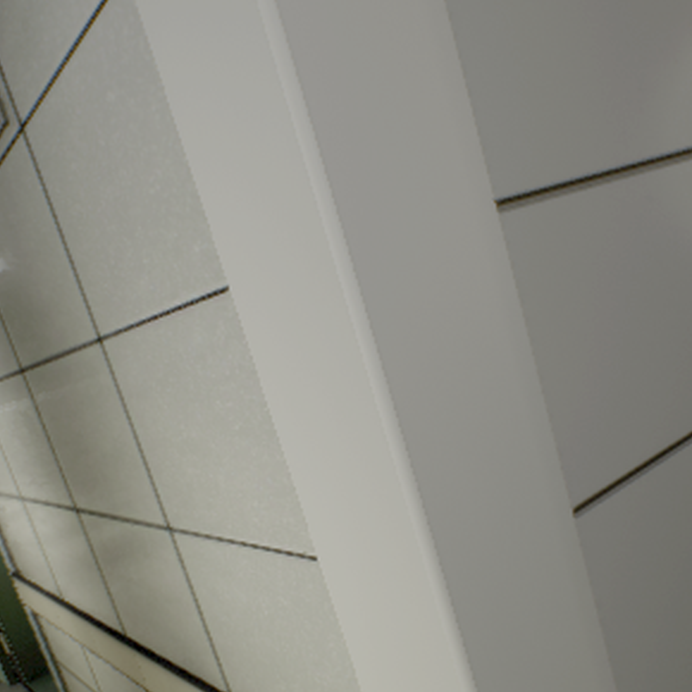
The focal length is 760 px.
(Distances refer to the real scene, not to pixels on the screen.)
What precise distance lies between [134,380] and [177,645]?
872mm

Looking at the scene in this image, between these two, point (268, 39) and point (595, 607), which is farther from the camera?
point (595, 607)

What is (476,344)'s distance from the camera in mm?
1090

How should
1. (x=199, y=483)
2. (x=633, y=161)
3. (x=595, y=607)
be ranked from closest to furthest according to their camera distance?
1. (x=595, y=607)
2. (x=633, y=161)
3. (x=199, y=483)

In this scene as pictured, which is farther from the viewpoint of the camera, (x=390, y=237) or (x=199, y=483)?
(x=199, y=483)

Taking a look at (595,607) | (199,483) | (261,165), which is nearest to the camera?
(261,165)

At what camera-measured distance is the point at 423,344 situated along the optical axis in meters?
1.03

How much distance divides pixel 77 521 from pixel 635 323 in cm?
197

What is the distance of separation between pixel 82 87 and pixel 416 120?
73 centimetres

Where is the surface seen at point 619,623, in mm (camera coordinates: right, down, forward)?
(470, 482, 1258)

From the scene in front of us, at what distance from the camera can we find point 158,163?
1.34 m

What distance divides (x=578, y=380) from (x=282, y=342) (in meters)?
0.49

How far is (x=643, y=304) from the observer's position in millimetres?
1379

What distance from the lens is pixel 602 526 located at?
1258 mm

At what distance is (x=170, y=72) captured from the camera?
3.81 ft

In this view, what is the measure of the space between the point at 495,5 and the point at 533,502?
2.44 feet

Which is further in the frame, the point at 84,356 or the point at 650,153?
the point at 84,356

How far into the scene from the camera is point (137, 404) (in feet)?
5.78

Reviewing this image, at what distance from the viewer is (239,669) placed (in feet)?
5.81

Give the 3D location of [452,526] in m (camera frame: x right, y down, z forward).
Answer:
(0.15, 0.25, 1.03)

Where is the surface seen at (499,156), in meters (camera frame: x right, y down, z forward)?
(0.23, -0.27, 1.20)

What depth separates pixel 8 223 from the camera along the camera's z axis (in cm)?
209

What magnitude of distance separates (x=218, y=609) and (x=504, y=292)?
1089 millimetres
